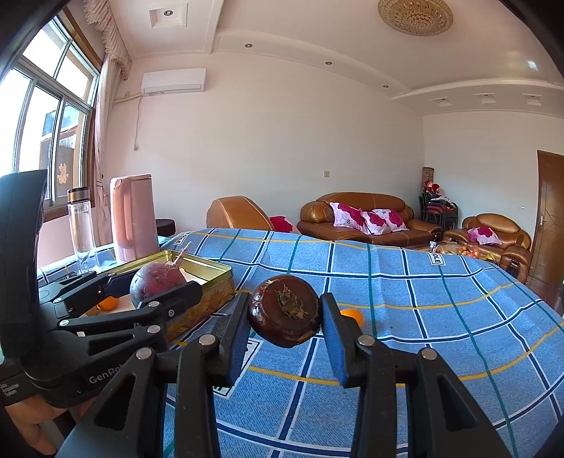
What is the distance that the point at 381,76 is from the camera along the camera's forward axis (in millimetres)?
2419

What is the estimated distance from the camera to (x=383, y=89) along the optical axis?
2.79 m

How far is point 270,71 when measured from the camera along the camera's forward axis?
7.301 ft

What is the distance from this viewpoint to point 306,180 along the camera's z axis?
9.263 ft

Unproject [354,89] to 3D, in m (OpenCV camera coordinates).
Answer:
(1.117, -2.457, 2.709)

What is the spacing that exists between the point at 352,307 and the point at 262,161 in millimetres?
2529

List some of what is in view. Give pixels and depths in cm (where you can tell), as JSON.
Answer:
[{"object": "clear bottle", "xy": [81, 220]}, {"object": "dark brown round fruit", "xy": [284, 316], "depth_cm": 10.1}]

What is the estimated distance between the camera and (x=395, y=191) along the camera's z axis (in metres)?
3.42

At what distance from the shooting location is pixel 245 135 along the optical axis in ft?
7.84

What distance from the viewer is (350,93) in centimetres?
271.1

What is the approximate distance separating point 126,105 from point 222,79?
125.7 centimetres

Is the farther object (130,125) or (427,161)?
(427,161)

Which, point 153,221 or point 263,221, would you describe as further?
point 263,221

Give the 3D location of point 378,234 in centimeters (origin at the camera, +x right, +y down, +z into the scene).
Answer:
(112.1, -9.7, 240.7)

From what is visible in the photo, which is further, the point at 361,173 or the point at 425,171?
the point at 425,171

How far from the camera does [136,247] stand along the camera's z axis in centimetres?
45.3

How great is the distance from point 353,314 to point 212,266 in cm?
25.2

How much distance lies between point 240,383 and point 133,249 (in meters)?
0.44
